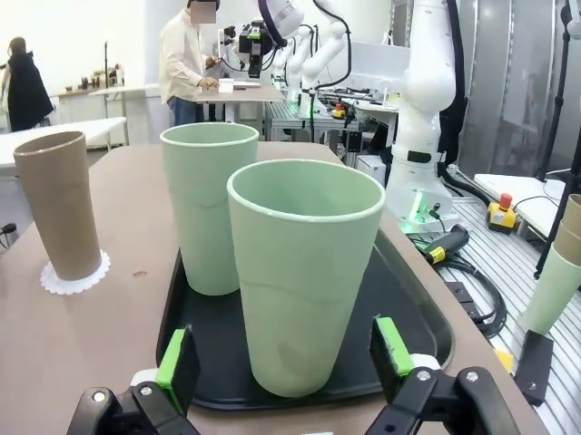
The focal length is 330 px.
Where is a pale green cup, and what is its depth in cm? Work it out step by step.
Pixel: (297, 298)
Edges: (240, 283), (364, 270)
Apparent size = √((364 − 240)² + (283 − 270)²) = 125 px
Real size ≈ 6.9 cm
Depth = focal length × real size ÷ apparent size = 330 × 6.9 ÷ 125 = 18.2 cm
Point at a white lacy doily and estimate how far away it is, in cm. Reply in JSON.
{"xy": [57, 285], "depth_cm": 30.9}
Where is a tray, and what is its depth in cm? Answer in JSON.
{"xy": [227, 387], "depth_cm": 23.0}
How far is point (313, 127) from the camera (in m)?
2.11
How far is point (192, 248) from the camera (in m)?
0.29
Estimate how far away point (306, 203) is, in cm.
22.3
